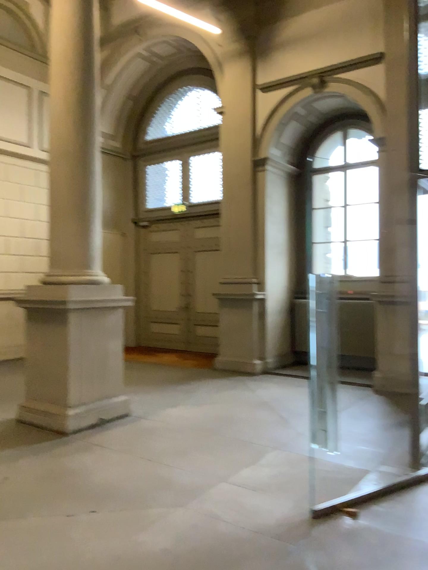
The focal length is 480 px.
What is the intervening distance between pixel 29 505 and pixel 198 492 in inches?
44.1

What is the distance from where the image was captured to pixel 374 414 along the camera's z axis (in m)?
5.00

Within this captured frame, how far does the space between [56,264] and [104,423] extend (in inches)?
66.9

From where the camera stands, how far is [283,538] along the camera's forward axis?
274 cm

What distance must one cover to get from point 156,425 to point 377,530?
8.15 ft

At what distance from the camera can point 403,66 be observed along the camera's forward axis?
376 cm

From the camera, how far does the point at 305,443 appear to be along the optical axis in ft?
14.3

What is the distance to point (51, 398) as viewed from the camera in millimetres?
4781

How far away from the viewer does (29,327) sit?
500 cm

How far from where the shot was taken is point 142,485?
135 inches

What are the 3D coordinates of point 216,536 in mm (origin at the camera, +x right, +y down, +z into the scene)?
(8, 1468, 2770)

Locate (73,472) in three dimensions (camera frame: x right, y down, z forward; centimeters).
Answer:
(-109, 145, 368)

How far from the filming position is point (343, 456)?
394cm

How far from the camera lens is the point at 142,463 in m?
3.84

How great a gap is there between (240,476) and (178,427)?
125 centimetres

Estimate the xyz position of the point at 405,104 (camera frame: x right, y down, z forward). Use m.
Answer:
(1.50, -1.40, 3.75)
